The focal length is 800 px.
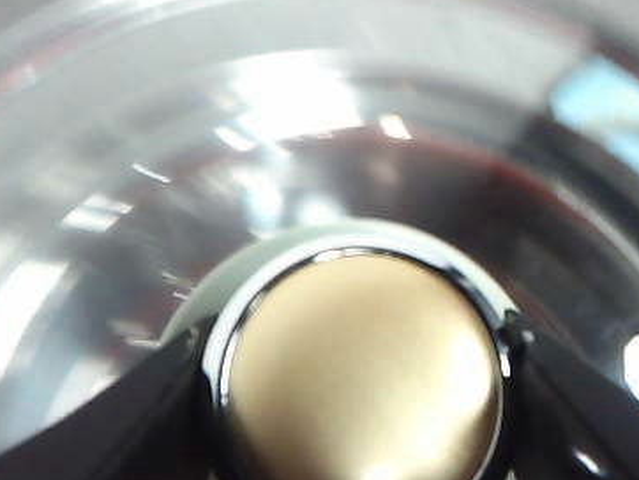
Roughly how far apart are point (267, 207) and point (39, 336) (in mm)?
71

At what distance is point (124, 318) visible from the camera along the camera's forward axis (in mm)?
224

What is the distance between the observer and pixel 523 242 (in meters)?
0.207

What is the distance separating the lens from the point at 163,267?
0.733 feet

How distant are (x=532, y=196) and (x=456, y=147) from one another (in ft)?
0.078

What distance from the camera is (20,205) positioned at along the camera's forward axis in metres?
0.236

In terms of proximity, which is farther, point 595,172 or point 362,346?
point 595,172

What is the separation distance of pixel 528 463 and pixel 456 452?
1.6 centimetres

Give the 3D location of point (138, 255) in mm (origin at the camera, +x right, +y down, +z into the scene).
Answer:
(-50, 4, 225)

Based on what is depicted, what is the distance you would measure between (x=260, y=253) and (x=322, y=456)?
0.044 m

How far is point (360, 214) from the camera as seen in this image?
0.216 metres

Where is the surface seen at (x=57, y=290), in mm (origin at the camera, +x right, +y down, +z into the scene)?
(-72, 14, 227)

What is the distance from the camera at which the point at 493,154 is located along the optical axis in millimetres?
209

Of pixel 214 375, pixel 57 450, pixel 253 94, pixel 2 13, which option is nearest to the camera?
pixel 57 450

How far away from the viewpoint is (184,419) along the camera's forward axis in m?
0.108

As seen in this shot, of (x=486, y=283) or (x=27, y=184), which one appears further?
(x=27, y=184)

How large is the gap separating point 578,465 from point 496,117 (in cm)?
13.4

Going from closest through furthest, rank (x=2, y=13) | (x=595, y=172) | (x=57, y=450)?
(x=57, y=450) → (x=595, y=172) → (x=2, y=13)

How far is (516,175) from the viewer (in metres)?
0.206

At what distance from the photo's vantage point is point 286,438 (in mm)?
102

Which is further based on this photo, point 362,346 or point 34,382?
point 34,382

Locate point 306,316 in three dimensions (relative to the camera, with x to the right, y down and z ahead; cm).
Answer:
(-0.2, 1.0, 10.8)

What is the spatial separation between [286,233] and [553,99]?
129 millimetres
